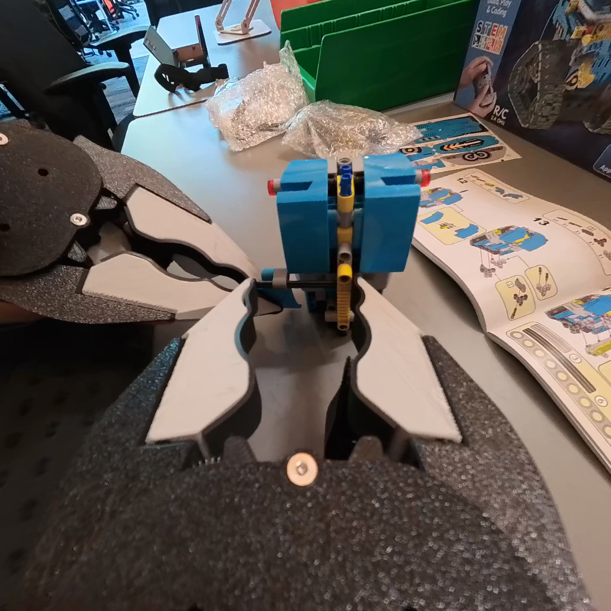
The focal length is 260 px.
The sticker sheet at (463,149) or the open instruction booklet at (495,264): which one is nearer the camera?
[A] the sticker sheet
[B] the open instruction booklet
[B] the open instruction booklet
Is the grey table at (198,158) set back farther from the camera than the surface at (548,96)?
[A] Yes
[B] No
[A] Yes
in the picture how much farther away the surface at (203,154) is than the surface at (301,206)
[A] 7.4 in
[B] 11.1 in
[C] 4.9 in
[B] 11.1 in
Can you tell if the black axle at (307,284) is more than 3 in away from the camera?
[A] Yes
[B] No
[A] Yes
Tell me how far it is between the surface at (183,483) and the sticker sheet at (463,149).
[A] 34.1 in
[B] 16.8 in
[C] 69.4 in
[B] 16.8 in
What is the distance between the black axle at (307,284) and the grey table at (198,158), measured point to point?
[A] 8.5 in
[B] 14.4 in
[B] 14.4 in
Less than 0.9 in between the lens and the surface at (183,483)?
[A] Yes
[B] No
[B] No
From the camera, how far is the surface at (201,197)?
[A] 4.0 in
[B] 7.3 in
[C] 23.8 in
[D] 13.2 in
[D] 13.2 in
